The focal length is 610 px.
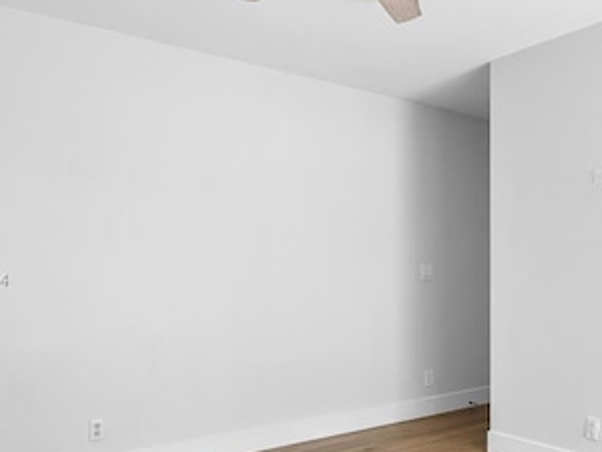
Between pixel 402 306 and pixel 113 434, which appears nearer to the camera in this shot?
pixel 113 434

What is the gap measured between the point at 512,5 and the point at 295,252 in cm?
221

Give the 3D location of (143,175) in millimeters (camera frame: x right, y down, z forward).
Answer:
(-938, -291, 4001)

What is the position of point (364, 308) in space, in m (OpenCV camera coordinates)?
(0.52, 0.66, 4.82)

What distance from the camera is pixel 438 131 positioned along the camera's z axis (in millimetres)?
5332

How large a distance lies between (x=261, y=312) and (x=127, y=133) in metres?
1.44

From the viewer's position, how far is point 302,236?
15.0 ft

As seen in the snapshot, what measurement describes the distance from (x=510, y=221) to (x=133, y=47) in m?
2.58

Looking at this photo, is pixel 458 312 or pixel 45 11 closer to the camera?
pixel 45 11

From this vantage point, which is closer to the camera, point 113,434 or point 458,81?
point 113,434

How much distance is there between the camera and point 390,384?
193 inches

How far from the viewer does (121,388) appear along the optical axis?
381cm

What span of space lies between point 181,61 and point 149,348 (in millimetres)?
1830

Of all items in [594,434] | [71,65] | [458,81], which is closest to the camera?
[594,434]

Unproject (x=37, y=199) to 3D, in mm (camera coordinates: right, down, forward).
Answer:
(-1431, -125, 3686)

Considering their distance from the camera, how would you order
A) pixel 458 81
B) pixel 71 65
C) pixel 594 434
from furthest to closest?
pixel 458 81
pixel 71 65
pixel 594 434

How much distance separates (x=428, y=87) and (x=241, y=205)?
1.72 meters

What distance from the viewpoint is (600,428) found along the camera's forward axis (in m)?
3.18

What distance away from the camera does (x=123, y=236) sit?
3912 mm

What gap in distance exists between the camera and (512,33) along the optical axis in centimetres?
363

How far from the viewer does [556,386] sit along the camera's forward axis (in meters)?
3.47

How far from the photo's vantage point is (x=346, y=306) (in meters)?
4.73

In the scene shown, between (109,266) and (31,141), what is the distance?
2.61 ft
